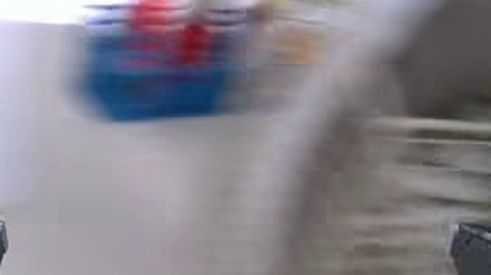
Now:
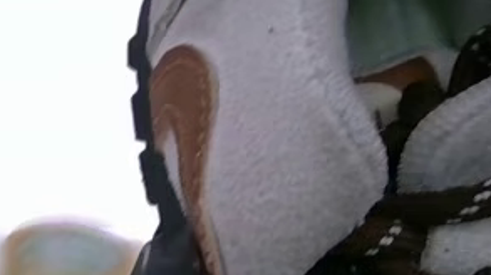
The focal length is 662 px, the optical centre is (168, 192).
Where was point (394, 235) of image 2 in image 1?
moved
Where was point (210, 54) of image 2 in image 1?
out of view
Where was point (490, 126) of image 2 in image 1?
out of view
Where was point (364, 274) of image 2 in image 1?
moved
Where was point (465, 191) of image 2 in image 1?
moved
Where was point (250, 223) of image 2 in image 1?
out of view
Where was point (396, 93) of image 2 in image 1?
out of view
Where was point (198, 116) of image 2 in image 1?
moved
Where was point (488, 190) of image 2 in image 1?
moved
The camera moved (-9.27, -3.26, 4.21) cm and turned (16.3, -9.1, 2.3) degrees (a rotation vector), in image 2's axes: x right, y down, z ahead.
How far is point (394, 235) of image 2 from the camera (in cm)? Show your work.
Same point in image 1: it moved, so can't triangulate
Depth by eye ≈ 7.0 cm
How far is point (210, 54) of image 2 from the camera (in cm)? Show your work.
Same point in image 1: out of view, so can't triangulate
Depth by eye ≈ 7.3 cm
